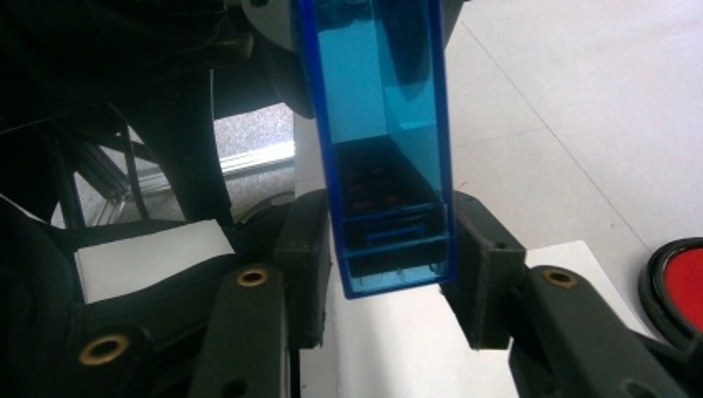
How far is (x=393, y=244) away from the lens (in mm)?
79

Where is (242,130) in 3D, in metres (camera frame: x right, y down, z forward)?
(-0.449, -0.284, 1.499)

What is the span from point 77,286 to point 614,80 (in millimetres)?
432

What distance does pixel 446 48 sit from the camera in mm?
370

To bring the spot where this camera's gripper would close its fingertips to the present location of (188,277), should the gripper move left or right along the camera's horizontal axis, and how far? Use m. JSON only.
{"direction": "left", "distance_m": 0.119}

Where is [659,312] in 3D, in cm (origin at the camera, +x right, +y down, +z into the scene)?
(14.5, 5.4, 16.8)

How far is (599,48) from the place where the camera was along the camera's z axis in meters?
0.325

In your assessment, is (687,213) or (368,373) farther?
(687,213)

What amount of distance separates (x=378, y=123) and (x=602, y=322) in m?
0.055

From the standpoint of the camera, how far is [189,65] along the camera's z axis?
12.27 inches

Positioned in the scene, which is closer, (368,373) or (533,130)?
(368,373)

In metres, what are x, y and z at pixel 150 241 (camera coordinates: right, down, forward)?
(-0.164, 0.035, 0.293)

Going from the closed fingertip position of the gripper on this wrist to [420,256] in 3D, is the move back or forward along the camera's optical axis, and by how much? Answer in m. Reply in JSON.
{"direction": "back", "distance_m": 0.034}

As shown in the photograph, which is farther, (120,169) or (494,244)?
(120,169)

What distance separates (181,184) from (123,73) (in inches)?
6.58

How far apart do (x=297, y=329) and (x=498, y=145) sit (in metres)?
0.238

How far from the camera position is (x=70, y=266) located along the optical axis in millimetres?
247

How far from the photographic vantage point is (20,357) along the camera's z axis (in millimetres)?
179

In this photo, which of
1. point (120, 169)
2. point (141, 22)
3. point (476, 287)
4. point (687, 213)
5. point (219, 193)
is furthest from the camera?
point (120, 169)

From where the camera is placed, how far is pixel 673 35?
317mm

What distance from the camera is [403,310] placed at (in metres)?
0.199

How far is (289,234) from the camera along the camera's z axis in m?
0.081

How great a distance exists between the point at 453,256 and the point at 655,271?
0.538 feet

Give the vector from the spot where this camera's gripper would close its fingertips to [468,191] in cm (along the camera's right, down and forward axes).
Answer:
(7.1, -1.1, 13.3)

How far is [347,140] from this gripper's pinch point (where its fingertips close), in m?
0.039

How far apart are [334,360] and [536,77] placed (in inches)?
11.26

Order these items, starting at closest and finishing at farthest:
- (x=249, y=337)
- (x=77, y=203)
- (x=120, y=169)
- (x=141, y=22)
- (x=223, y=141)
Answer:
(x=249, y=337) → (x=141, y=22) → (x=77, y=203) → (x=120, y=169) → (x=223, y=141)
